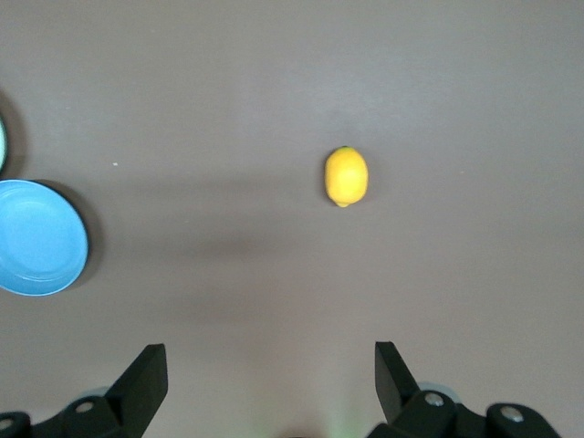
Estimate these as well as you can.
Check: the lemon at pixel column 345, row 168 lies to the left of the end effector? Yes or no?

no

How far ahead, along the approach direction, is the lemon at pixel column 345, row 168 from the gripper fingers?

36.6 centimeters

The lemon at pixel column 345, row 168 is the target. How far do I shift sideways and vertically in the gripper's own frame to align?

right: 8.9 centimeters, up: 9.4 centimeters

